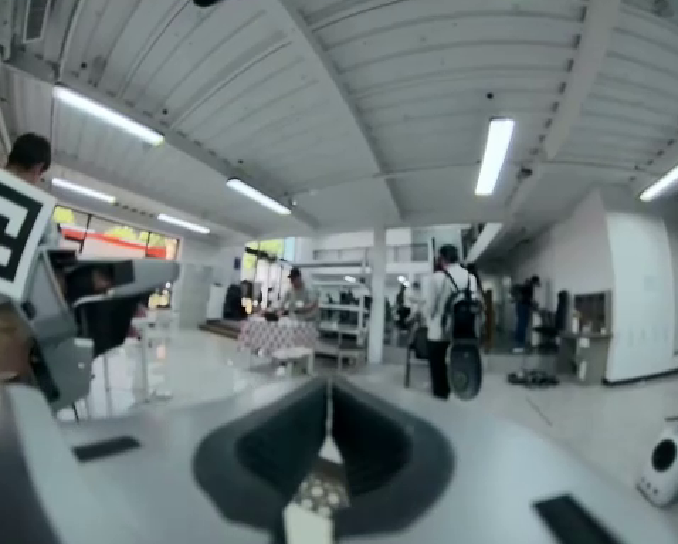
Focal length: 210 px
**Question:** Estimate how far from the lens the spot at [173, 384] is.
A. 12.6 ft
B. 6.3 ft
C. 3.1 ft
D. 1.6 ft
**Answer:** B. 6.3 ft

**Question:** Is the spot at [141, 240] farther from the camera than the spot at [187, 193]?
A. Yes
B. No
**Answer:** A. Yes

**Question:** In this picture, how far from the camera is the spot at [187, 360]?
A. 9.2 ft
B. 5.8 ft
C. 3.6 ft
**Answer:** A. 9.2 ft

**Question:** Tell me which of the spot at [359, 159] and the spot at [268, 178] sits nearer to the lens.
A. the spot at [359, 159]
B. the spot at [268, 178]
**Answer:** A. the spot at [359, 159]

